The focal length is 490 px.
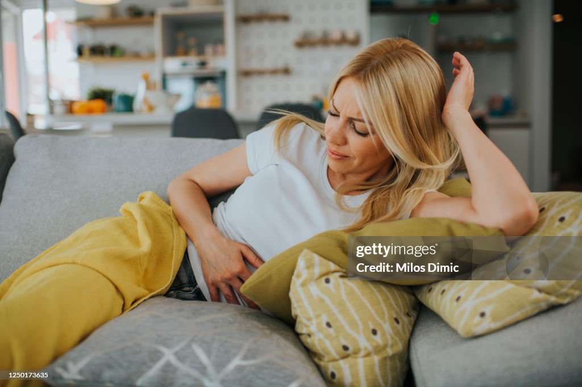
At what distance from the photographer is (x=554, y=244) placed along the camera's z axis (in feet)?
2.79

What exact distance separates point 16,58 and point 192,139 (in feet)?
22.0

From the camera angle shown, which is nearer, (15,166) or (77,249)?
(77,249)

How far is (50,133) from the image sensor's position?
13.3 feet

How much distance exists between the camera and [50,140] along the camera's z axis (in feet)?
5.05

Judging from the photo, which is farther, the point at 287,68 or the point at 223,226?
the point at 287,68

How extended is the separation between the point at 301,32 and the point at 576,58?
4.02 meters

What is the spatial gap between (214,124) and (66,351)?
2118 millimetres

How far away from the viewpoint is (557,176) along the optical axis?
20.7 ft

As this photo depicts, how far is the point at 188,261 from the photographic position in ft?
4.02

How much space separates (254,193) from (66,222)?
0.59 metres

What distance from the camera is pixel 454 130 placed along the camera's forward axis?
106cm

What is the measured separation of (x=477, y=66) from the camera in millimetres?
5699

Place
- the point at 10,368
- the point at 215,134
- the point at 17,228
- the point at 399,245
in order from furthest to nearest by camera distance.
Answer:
the point at 215,134 → the point at 17,228 → the point at 399,245 → the point at 10,368

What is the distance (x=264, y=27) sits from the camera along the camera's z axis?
240 inches

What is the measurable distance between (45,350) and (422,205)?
0.76 meters

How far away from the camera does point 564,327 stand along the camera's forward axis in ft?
2.50

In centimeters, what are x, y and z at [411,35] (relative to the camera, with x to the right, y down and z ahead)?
(147, -193, 593)

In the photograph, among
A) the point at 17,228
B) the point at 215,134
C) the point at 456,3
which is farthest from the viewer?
the point at 456,3

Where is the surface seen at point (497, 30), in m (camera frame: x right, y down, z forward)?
(2.41, -1.92, 5.70)

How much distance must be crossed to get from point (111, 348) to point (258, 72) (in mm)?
5612

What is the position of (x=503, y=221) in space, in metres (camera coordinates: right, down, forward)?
(0.39, 0.05, 0.88)
